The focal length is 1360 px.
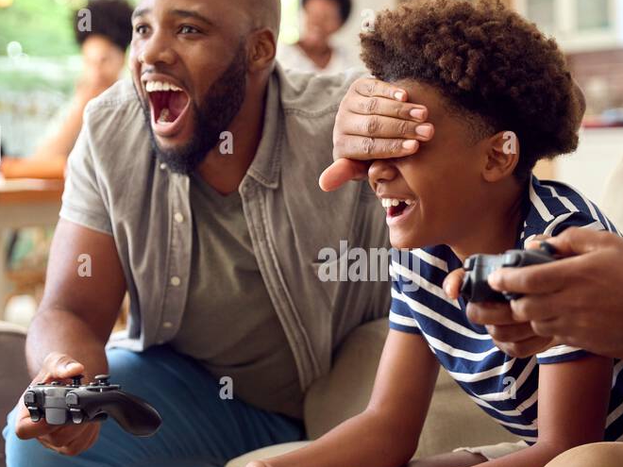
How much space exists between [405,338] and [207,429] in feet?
1.97

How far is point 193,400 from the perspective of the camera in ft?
6.86

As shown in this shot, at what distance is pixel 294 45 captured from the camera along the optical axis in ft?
19.2

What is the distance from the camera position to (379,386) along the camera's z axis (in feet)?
5.24

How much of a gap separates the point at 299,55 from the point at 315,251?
3814 mm

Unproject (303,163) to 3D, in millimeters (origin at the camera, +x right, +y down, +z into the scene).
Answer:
(-12, -106, 2088)

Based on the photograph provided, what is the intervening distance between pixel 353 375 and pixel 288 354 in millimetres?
123

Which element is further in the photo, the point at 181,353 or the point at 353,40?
the point at 353,40

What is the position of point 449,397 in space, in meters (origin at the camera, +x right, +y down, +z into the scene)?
(0.20, 0.23, 1.91)

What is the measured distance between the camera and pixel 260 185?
208 cm

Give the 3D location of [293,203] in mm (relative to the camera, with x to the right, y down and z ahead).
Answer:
(-28, -45, 2066)

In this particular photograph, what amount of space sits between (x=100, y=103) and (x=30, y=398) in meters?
0.64

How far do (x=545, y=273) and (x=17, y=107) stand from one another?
653 centimetres

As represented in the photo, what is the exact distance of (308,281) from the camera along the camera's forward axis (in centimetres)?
206

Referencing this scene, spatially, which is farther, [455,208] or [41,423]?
[41,423]

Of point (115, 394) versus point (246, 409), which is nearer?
point (115, 394)

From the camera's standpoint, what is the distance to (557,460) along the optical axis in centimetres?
126

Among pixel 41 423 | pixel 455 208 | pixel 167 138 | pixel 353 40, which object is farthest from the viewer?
pixel 353 40

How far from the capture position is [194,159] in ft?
6.73

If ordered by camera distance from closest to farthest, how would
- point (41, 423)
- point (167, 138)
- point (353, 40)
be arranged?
point (41, 423), point (167, 138), point (353, 40)

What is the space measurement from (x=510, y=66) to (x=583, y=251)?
0.44 meters

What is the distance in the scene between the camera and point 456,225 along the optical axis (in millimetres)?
1430

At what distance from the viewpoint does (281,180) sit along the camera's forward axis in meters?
2.08
